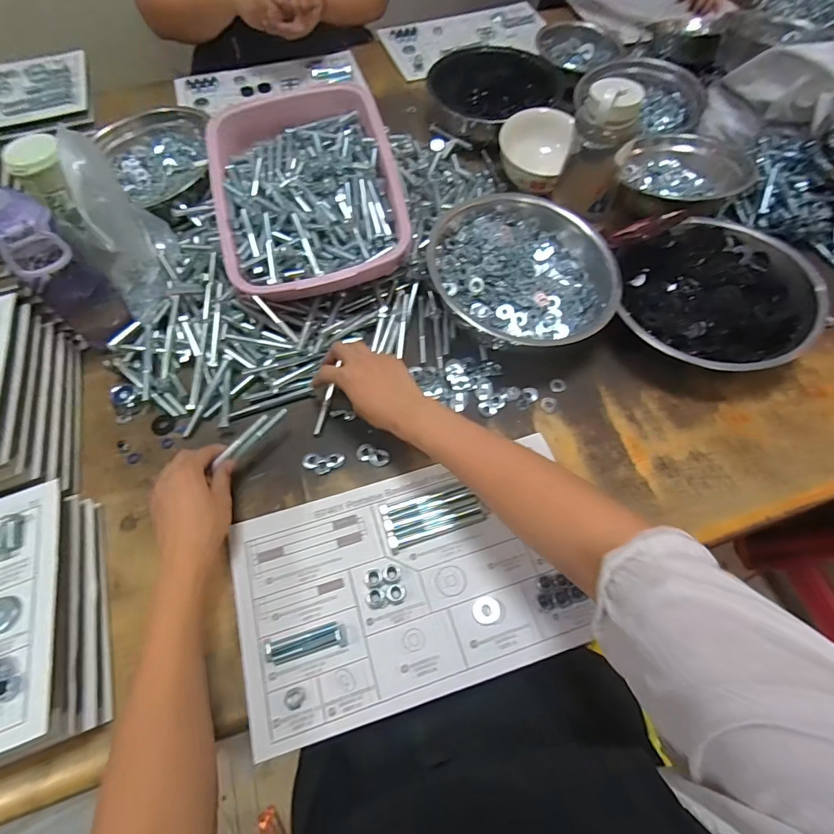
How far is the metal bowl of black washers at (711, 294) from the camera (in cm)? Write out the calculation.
Edge pixels: (617, 309), (830, 308)
Physical size: about 28.4 cm
Apparent size = sqrt((830 - 617)^2 + (309 - 308)^2) = 213 px
Focal length: about 450 px
Distance from the camera = focal length * physical size / apparent size = 450 * 28.4 / 213 = 60.0 cm
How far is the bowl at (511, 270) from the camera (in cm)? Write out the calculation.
Edge pixels: (427, 270), (619, 270)
Physical size: about 25.7 cm
Apparent size = 619 - 427 = 192 px
Distance from the camera = focal length * physical size / apparent size = 450 * 25.7 / 192 = 60.2 cm
